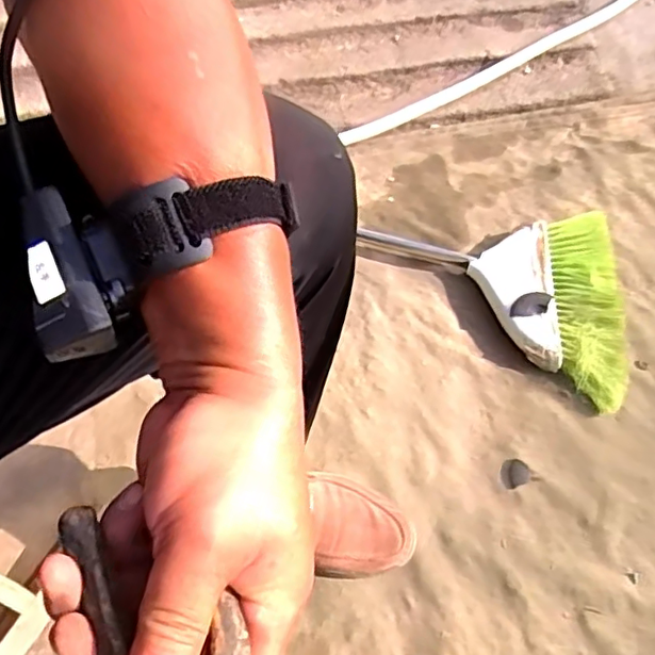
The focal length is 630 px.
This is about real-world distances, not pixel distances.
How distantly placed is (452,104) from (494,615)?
76.2cm

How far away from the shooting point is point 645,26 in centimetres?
103.2

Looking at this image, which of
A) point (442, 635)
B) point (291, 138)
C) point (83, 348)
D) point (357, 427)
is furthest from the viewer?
point (357, 427)

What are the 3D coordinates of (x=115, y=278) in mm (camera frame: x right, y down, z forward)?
(-91, -21, 272)

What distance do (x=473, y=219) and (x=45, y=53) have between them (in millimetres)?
746

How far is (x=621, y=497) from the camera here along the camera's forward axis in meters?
0.692

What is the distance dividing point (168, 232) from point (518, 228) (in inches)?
28.30

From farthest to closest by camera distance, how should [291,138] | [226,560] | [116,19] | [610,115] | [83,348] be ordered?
1. [610,115]
2. [291,138]
3. [83,348]
4. [116,19]
5. [226,560]

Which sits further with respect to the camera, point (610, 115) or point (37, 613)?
point (610, 115)

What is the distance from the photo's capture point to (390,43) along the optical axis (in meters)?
1.075

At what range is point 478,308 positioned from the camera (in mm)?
841

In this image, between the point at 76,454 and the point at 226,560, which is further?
the point at 76,454

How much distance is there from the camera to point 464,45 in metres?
1.053

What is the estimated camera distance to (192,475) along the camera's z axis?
0.227 meters

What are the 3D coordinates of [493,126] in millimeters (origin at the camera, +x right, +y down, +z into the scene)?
(272, -330, 1022)

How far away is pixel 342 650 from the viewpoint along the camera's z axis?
627 millimetres

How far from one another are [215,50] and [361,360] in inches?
22.61

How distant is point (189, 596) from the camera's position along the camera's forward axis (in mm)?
215

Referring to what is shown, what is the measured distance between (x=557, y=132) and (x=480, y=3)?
27.6 centimetres

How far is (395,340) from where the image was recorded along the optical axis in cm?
82.5

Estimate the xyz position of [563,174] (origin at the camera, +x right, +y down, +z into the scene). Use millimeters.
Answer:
(363, -235, 956)

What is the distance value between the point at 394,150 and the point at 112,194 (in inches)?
31.91

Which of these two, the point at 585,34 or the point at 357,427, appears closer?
the point at 357,427
